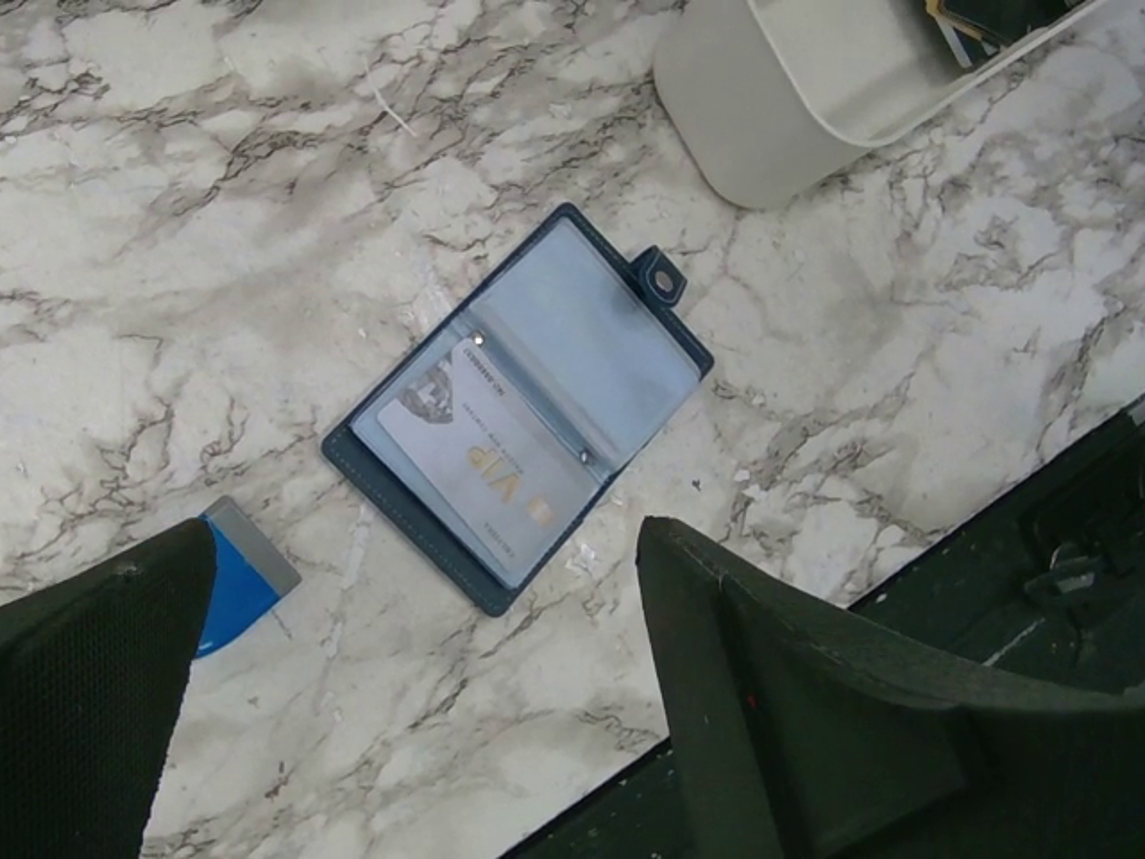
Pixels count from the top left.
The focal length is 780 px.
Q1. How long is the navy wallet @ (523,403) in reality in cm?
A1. 16.0 cm, roughly.

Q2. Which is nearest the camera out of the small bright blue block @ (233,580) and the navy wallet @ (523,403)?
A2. The small bright blue block is closer.

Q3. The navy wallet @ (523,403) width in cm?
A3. I'd estimate 9.9 cm.

